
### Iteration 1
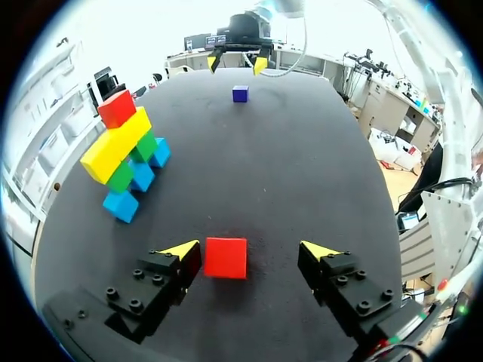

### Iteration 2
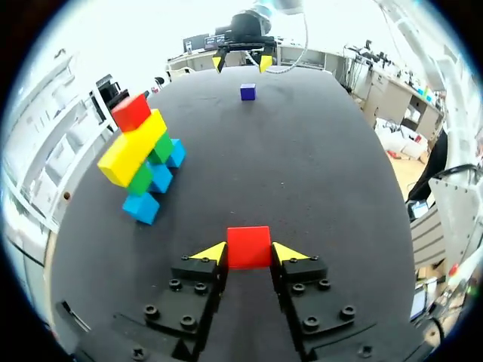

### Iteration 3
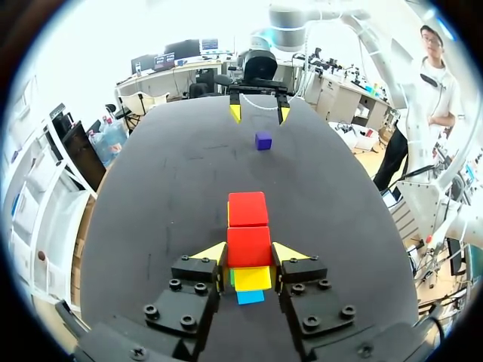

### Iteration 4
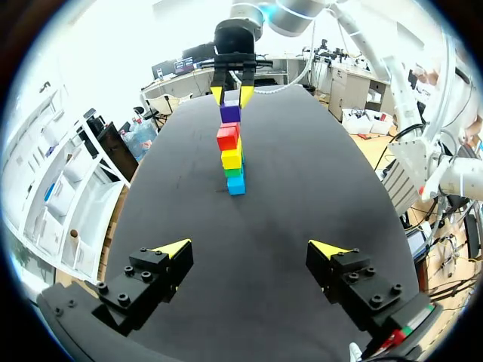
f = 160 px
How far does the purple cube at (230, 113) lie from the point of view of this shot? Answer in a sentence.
The distance from the camera to the purple cube at (230, 113) comes out to 9.3in.

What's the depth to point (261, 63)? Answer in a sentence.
Looking through the camera, point (261, 63) is about 9.0in away.

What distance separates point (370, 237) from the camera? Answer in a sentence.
Point (370, 237) is at a depth of 8.7in.

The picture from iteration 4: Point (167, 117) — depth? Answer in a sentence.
Relative to the camera, point (167, 117) sits at a depth of 79.6in.

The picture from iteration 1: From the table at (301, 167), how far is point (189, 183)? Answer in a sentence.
The segment joining the table at (301, 167) and point (189, 183) has a length of 5.6in.

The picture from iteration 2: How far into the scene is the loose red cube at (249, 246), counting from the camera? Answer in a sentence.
From where the picture was taken, the loose red cube at (249, 246) is about 4.2in away.

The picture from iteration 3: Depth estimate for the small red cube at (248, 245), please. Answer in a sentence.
The distance from the camera to the small red cube at (248, 245) comes out to 4.2in.

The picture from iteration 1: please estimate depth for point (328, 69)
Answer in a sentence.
The camera is separated from point (328, 69) by 74.5in.

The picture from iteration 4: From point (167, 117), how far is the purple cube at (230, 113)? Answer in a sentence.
The 3D distance between point (167, 117) and the purple cube at (230, 113) comes to 91.9in.

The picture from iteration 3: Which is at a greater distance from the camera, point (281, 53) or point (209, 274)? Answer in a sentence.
Comparing how far point (281, 53) and point (209, 274) are from the camera, the farther is point (281, 53).

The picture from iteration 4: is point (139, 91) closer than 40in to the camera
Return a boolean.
False

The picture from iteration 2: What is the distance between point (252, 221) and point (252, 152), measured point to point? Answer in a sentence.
Point (252, 221) and point (252, 152) sit about 4.0in from each other.

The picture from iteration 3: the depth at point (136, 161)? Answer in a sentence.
Measured from the camera, point (136, 161) is 12.9in away.

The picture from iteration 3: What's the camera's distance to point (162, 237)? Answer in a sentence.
Point (162, 237) appears at a camera distance of 8.5in.

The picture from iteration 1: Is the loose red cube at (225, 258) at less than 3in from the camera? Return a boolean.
False

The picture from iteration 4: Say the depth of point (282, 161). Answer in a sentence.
The camera sees point (282, 161) at a depth of 14.5in.

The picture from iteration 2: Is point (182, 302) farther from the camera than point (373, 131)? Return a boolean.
False

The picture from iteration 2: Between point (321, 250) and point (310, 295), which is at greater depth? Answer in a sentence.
Of point (321, 250) and point (310, 295), the camera is farther from point (321, 250).

